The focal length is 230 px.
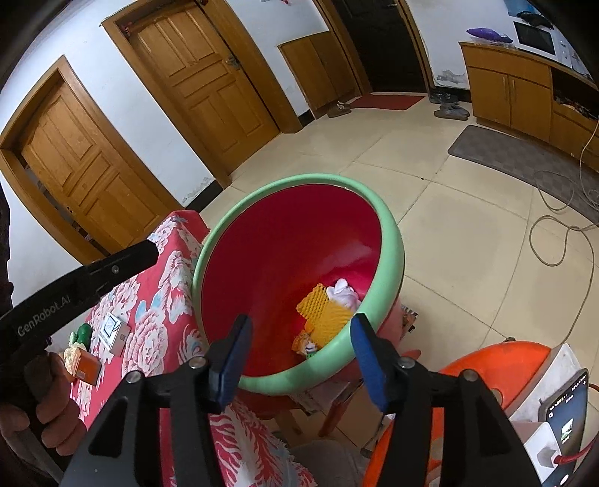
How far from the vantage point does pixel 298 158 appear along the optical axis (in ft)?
5.175

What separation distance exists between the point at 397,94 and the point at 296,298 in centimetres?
243.8

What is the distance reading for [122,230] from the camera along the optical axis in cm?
163.8

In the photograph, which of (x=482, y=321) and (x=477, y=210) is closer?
(x=482, y=321)

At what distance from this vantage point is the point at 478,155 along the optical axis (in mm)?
841

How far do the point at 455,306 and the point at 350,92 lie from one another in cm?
250.2

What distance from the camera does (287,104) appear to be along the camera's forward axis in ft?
5.882

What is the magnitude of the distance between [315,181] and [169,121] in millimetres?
1731

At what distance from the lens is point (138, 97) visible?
103.7 centimetres

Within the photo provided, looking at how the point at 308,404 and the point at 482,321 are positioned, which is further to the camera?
the point at 482,321

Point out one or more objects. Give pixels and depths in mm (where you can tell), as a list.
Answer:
- red floral cloth (165, 311): 228 mm
- orange stool (498, 375)
- white crumpled wrapper (343, 292): 400 mm
- yellow foam net (324, 311)
- orange box (88, 369)
- phone (567, 423)

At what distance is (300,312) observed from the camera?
41.0cm

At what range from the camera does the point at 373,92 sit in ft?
6.650

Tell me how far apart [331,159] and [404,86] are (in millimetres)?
1482

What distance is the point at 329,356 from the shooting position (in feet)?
0.446

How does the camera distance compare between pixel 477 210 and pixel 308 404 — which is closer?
pixel 308 404

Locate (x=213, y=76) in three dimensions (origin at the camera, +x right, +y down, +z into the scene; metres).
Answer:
(-0.781, -1.663, 1.471)

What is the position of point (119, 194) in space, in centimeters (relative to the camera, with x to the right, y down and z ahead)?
(-156.1, -56.4, 147.2)
